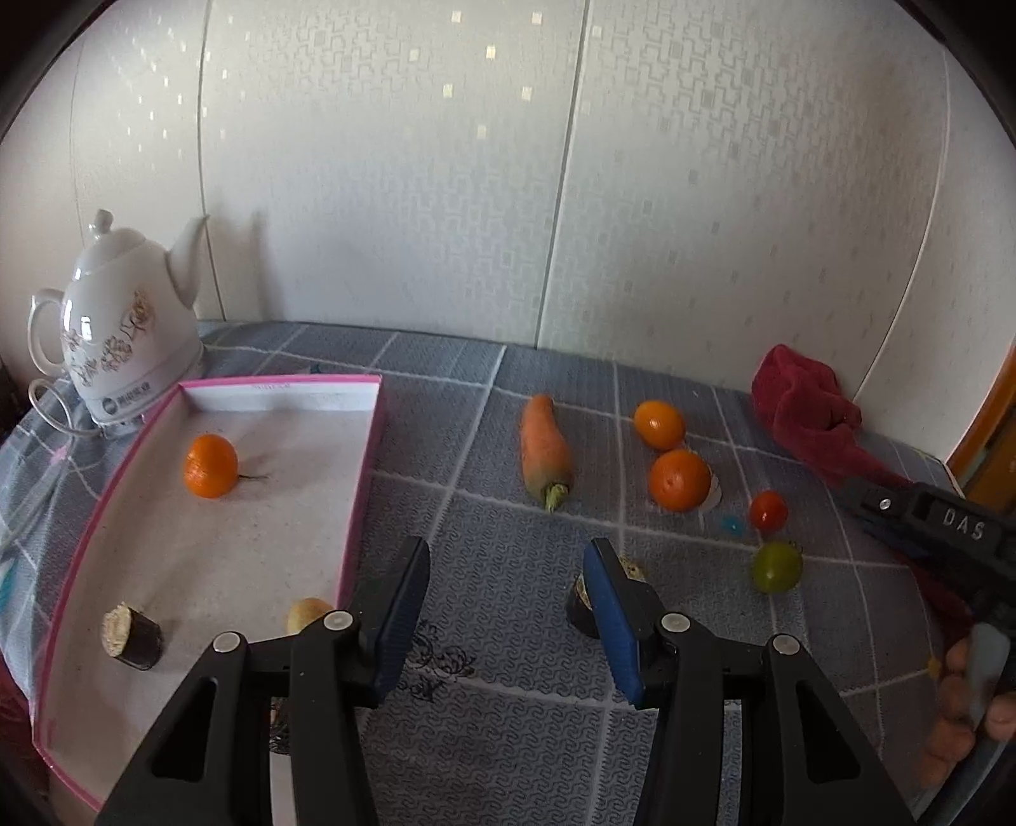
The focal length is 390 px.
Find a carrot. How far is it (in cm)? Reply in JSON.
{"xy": [543, 453], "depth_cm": 22.3}
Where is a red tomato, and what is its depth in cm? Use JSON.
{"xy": [767, 510], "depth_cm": 21.4}
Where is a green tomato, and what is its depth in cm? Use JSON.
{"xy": [776, 567], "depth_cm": 17.6}
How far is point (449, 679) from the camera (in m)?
0.151
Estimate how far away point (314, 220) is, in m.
0.300
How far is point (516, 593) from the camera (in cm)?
18.7
